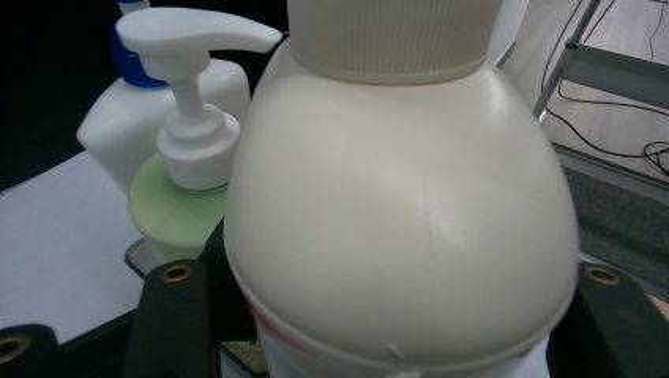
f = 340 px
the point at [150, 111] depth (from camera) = 17.4cm
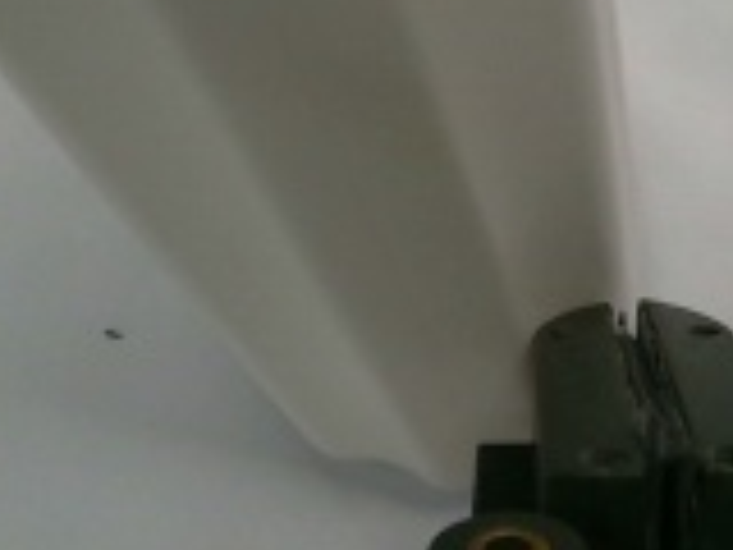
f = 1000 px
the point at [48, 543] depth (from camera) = 13.2cm
